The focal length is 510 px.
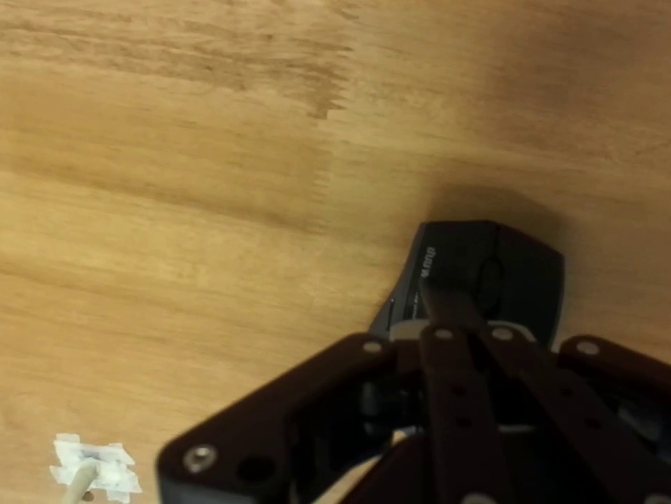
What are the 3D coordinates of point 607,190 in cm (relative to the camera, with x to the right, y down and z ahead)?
(9.7, -2.2, 18.2)

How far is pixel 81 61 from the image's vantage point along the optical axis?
18.5cm

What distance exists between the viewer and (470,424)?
87mm

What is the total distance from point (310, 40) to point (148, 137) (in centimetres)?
7.1

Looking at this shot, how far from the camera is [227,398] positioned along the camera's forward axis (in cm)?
24.4

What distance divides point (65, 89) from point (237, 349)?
0.405 feet

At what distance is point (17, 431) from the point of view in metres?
0.27

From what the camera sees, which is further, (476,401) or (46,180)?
(46,180)

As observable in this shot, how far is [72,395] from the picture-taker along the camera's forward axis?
0.831 ft

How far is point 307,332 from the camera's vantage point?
22.2 centimetres

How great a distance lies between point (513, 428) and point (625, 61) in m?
0.13

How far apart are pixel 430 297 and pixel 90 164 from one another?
141 mm

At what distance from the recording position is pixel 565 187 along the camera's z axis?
7.21 inches

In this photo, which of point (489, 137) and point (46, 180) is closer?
point (489, 137)

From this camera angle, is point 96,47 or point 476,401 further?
point 96,47

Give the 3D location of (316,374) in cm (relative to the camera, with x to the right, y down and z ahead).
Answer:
(-0.4, 2.6, 10.9)

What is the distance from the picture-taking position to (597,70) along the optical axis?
0.17 meters

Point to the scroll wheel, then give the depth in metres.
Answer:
[491,283], 0.178 metres
